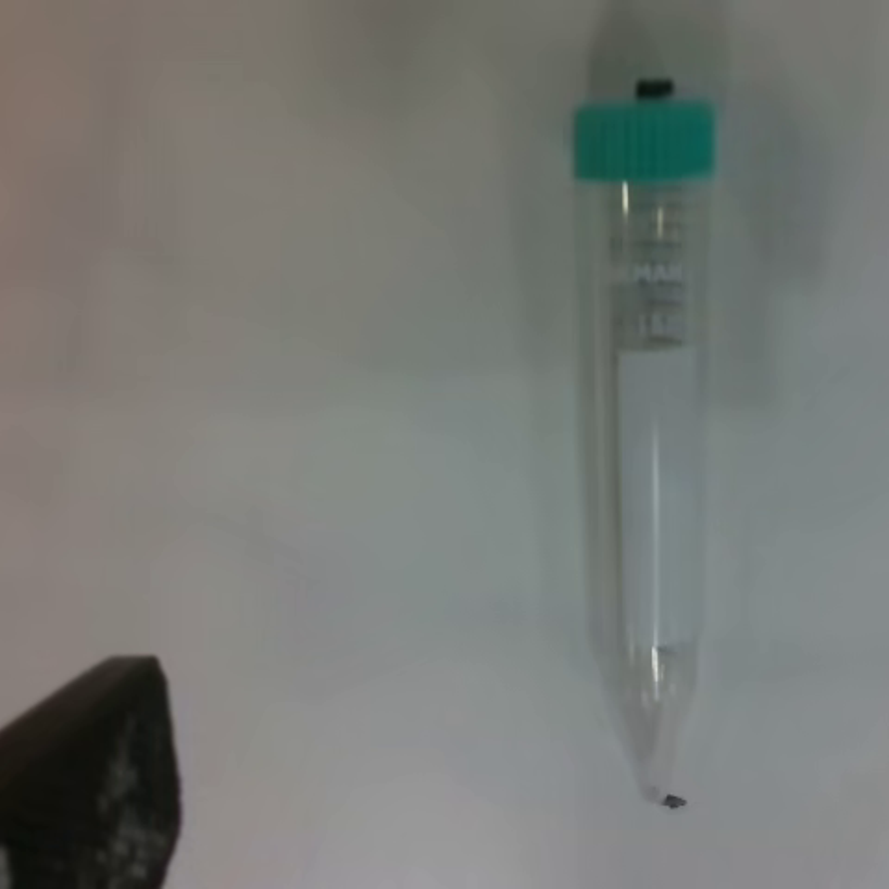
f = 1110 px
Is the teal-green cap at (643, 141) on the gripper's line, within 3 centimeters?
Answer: Nope
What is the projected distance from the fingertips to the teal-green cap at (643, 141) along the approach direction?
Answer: Around 7.6 centimeters
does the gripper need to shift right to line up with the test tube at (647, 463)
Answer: Yep
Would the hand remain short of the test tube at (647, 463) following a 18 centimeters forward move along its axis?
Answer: Nope
